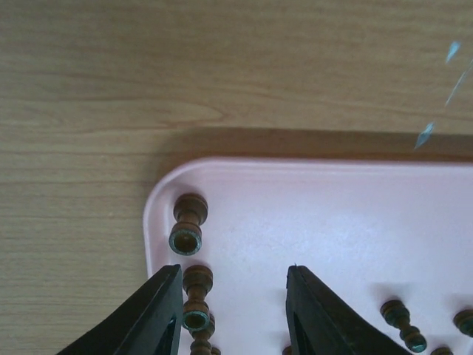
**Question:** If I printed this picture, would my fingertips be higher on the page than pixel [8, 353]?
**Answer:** yes

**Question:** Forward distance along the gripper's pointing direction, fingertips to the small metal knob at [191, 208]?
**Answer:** 4.4 cm

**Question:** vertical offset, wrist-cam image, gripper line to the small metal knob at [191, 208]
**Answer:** up: 0.2 cm

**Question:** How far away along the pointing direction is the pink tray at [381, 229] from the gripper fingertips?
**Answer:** 6.0 cm

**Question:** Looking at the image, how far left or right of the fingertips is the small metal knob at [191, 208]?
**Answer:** left: 2.1 cm

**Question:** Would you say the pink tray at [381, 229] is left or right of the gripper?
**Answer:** right

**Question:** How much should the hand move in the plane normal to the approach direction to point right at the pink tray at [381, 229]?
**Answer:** right: 8.0 cm and down: 2.0 cm

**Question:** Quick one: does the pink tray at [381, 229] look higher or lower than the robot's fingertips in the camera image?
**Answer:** higher

